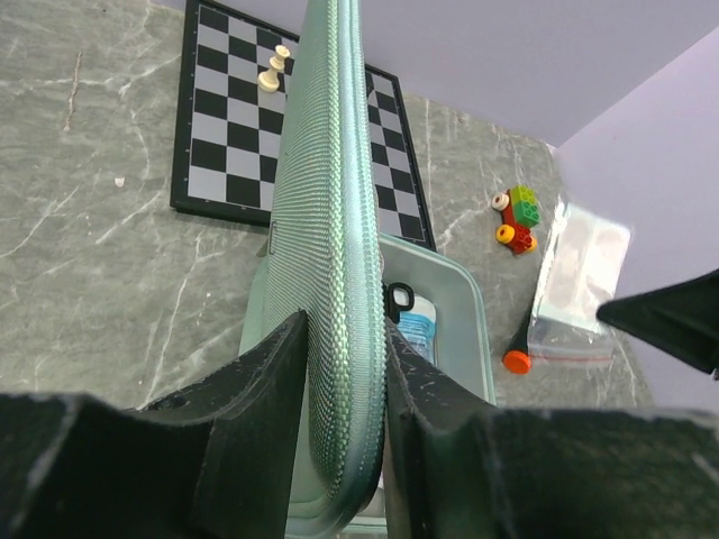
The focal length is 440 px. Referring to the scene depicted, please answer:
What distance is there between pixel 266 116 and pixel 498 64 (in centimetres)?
42.2

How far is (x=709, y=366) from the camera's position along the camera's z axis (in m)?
0.28

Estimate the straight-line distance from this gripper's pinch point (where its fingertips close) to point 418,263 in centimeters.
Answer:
32.5

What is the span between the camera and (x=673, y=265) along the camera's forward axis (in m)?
0.73

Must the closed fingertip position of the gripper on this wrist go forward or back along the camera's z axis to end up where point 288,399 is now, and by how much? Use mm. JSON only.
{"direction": "back", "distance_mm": 39}

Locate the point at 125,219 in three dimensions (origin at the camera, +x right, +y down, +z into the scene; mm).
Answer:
(-210, -48, 394)

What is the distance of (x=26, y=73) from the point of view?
1.332 ft

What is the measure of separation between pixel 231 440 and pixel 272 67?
20.39 inches

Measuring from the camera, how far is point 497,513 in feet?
0.10

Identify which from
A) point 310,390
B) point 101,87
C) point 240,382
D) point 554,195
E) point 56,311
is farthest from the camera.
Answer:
point 554,195

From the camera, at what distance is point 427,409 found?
73 mm

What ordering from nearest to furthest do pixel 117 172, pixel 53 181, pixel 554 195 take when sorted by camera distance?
1. pixel 53 181
2. pixel 117 172
3. pixel 554 195

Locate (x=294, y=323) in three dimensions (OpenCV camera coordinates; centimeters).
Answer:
(-1.9, 1.6, 13.3)

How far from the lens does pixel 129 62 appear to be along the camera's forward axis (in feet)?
1.54

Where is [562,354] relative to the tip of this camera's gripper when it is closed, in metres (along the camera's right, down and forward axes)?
(0.161, 0.045, 0.183)

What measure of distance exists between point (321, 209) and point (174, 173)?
1.093 ft

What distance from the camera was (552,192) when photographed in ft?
2.75

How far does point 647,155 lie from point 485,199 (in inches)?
13.21

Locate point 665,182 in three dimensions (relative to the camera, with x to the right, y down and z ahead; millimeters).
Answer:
(533, -156, 754)

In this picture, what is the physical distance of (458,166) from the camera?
710 millimetres

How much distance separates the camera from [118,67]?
460 mm

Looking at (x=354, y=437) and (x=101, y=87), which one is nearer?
(x=354, y=437)

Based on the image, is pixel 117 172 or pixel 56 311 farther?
pixel 117 172

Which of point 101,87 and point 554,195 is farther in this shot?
point 554,195

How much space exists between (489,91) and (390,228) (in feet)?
1.30

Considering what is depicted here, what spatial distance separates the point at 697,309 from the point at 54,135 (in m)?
0.54

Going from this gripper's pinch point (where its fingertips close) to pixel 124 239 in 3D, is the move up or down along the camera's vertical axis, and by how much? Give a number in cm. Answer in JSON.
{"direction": "up", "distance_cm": 4.6}
